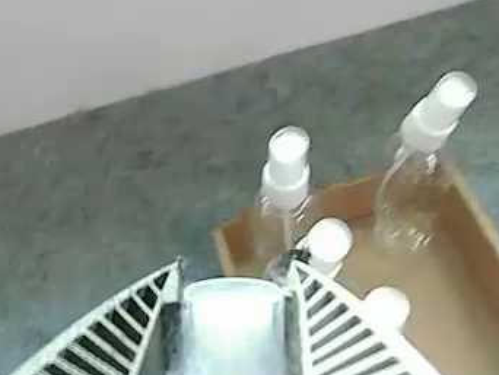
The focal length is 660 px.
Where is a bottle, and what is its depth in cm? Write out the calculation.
Pixel: (283, 212)
Edges: (257, 196), (311, 196)
Apparent size = 311 - 257 = 54 px
Actual size ≈ 2.8 cm
Distance from the camera = focal length × actual size / apparent size = 660 × 2.8 / 54 = 34.2 cm
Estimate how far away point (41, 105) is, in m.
0.524
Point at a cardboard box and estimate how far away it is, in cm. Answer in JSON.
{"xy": [477, 318], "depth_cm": 39.3}
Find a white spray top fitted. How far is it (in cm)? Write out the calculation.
Pixel: (429, 124)
Edges: (422, 99), (455, 123)
Apparent size = √((455 - 422)² + (123 - 99)²) = 41 px
Actual size ≈ 2.0 cm
Distance from the camera = focal length × actual size / apparent size = 660 × 2.0 / 41 = 32.2 cm
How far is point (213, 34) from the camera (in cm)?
50.7
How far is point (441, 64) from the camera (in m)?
0.508
